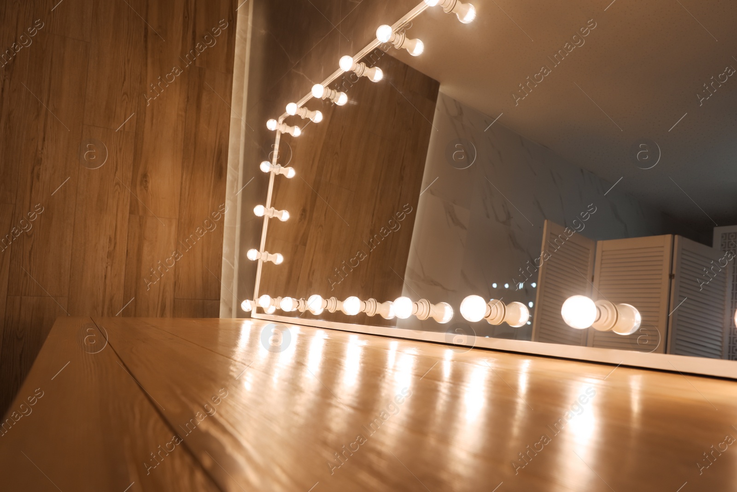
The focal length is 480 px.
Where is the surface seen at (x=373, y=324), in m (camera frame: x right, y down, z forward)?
(0.01, 0.22, 1.33)

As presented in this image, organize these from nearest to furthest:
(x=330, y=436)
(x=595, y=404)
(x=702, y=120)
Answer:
(x=330, y=436)
(x=595, y=404)
(x=702, y=120)

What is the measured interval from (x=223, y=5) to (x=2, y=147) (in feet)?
3.99

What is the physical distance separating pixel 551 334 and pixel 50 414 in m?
0.67

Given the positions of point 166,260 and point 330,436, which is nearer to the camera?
point 330,436

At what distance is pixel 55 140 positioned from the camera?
2.04 metres

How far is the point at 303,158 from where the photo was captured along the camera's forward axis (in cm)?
204

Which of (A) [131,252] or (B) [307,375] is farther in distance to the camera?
(A) [131,252]

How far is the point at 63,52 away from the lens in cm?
206

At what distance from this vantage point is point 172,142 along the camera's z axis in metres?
2.30

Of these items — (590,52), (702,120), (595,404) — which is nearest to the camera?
(595,404)

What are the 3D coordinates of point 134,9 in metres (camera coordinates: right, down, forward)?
(-1.08, -1.09, 2.22)

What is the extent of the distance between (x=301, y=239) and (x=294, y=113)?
1.77ft

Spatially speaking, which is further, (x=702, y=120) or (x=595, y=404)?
(x=702, y=120)

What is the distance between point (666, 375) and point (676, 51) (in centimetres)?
41

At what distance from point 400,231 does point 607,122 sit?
615 mm

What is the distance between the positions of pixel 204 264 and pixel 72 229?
58 centimetres

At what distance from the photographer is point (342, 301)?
1507mm

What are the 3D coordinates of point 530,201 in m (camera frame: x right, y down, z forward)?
(0.27, -0.08, 0.81)

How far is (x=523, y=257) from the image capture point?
0.81m

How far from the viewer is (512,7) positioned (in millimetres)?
932

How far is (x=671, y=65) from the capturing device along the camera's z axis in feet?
2.07

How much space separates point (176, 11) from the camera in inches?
91.2
